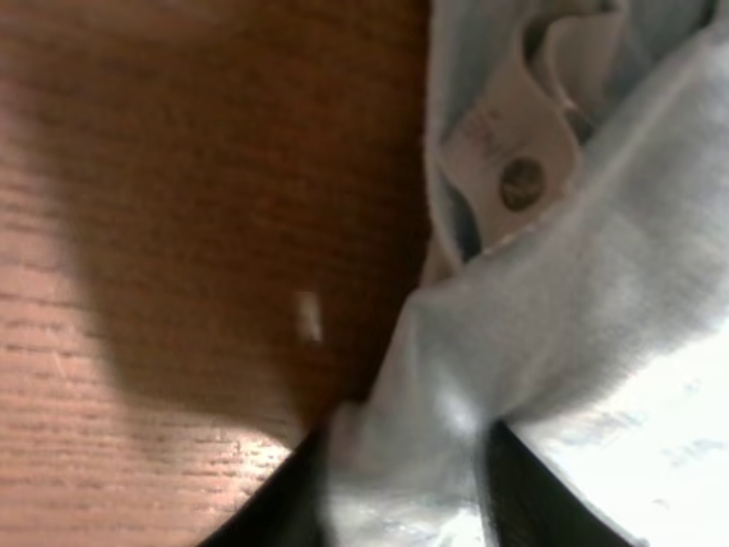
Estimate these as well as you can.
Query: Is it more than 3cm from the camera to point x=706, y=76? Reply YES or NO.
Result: YES
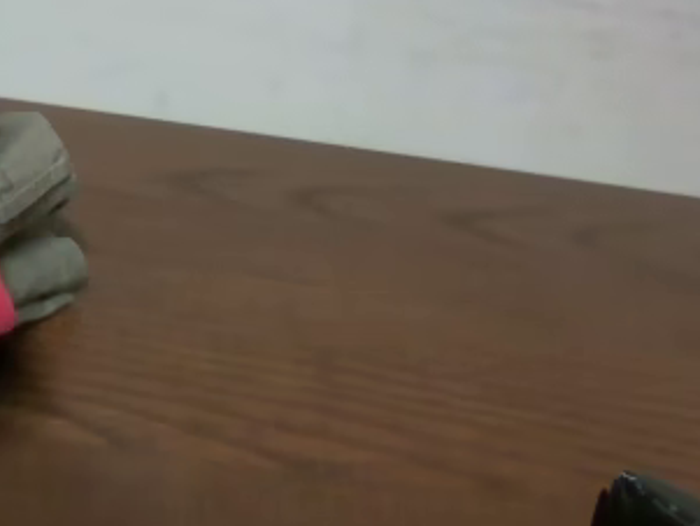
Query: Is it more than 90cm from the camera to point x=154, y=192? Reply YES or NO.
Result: NO
